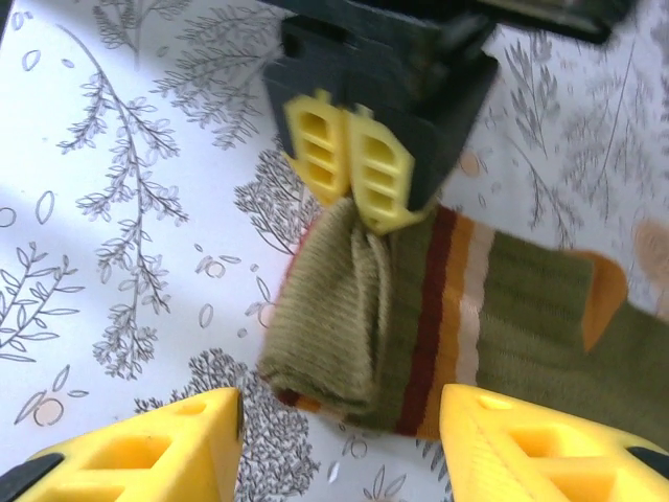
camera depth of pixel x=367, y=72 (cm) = 9.1
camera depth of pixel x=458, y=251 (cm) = 17.2
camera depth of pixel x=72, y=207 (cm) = 13.6
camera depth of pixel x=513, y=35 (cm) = 23.8
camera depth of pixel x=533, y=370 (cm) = 16.9
